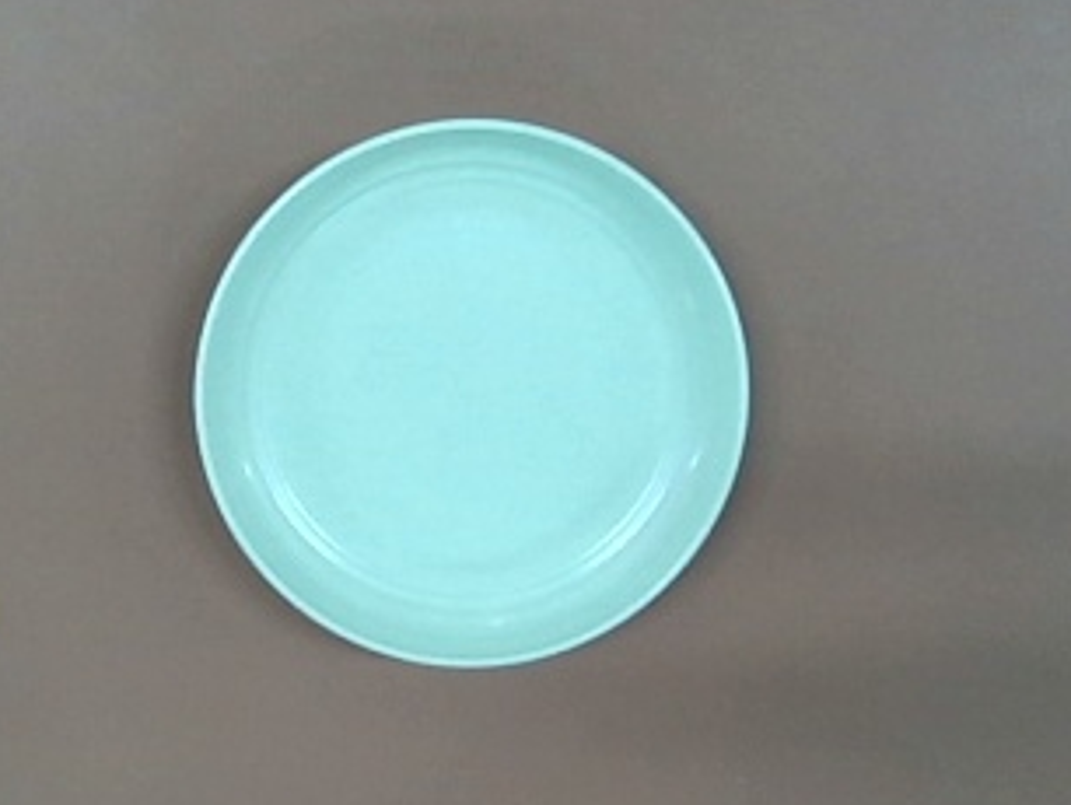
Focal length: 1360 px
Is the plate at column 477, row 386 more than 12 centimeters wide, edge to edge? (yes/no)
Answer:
Yes
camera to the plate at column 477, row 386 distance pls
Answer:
50.6 centimeters
